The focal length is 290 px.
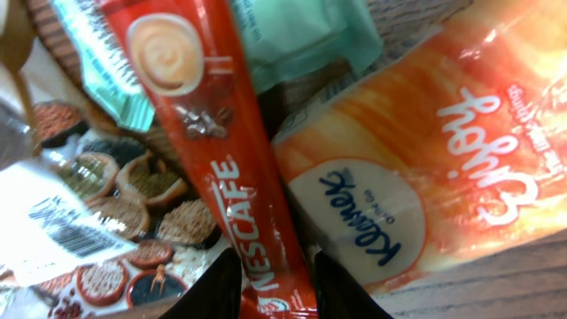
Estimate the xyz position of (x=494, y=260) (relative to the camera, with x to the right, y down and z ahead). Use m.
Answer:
(0.073, 0.035, 0.097)

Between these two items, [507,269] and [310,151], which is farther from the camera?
[507,269]

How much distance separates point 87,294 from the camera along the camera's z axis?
0.332ft

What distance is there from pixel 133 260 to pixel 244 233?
0.046 meters

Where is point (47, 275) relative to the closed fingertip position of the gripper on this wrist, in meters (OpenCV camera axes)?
(-0.079, 0.005, 0.002)

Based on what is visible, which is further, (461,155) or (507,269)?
(507,269)

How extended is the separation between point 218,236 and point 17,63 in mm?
79

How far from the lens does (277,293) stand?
89 millimetres

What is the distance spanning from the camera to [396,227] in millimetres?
71

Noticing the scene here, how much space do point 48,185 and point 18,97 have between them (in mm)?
26

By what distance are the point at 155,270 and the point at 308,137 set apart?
0.071 metres

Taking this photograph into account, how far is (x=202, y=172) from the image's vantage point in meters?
0.074

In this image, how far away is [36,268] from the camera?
0.311 feet

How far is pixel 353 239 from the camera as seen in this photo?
0.075 metres

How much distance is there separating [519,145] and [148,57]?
0.081m

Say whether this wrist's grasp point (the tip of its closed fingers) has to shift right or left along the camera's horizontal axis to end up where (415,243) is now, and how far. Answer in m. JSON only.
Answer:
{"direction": "right", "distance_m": 0.034}

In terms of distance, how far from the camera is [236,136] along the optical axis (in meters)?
0.069

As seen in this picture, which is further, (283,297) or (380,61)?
(283,297)

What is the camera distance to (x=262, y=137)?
7.1 cm

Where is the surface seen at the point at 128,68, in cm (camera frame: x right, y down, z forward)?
(-4.0, -2.4, 7.5)

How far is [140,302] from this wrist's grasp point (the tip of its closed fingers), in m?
0.052

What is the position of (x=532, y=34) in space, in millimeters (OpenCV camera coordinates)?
(47, -23, 54)

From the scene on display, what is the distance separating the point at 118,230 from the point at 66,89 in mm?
48

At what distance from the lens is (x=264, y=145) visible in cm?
7.1
